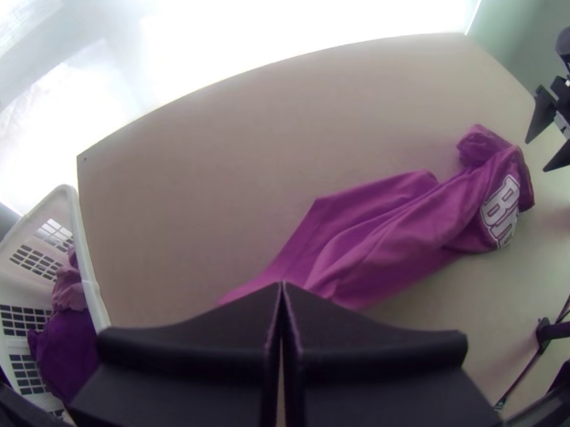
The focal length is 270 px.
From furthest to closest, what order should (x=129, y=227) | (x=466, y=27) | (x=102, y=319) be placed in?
(x=466, y=27) > (x=129, y=227) > (x=102, y=319)

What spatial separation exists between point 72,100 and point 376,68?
0.694m

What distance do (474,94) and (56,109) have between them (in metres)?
0.994

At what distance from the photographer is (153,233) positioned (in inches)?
14.47

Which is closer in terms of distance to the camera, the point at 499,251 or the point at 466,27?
the point at 499,251

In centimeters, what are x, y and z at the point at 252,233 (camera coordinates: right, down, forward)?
(-4.3, 2.7, 36.6)

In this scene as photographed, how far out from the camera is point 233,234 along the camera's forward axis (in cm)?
36.6

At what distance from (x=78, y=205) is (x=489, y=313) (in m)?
0.705

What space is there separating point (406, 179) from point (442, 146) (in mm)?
135

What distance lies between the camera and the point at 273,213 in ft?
1.243

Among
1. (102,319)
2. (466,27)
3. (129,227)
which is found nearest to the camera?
(102,319)

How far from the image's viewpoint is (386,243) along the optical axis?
313mm

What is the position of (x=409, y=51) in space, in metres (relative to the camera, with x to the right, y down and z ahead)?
(0.324, -0.423, 0.564)

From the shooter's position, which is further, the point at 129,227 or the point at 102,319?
the point at 129,227

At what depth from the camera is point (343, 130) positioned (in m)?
0.440

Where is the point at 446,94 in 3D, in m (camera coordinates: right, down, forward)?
(0.362, -0.269, 0.495)

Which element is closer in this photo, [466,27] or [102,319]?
[102,319]

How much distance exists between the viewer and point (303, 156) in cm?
41.7

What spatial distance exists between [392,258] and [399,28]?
0.810 metres

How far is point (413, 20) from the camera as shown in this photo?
0.685 meters

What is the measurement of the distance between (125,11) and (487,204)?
0.743 metres

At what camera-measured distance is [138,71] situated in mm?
498

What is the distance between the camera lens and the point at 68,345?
1.216 ft
